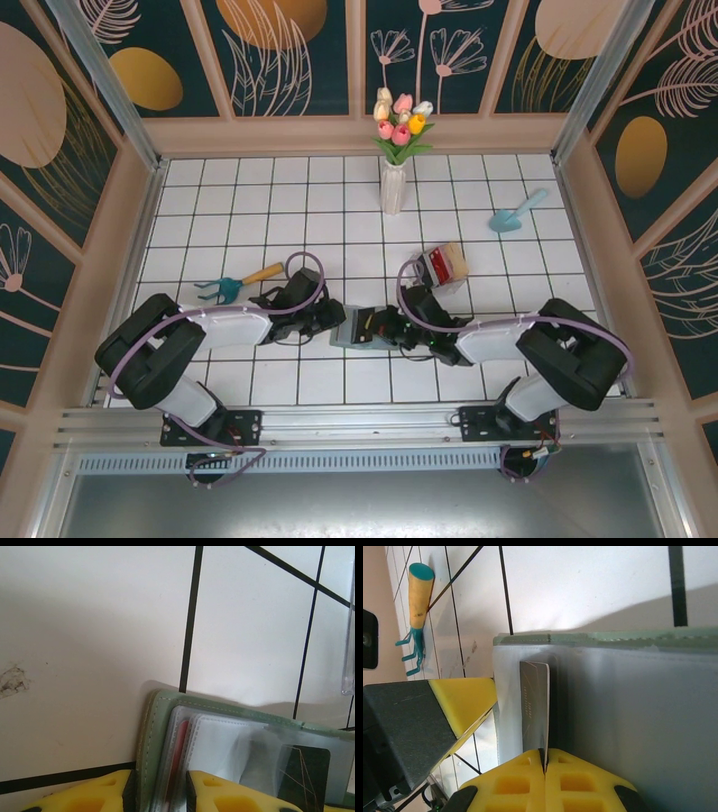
how much do we translate the arm in the plane at right angles to the fingers to target the green cover at (x=156, y=722) 0.1 inches left, then 0.8 inches up
How much reach is still needed along the approach axis to get level with the green cover at (x=156, y=722)? 0.4 inches
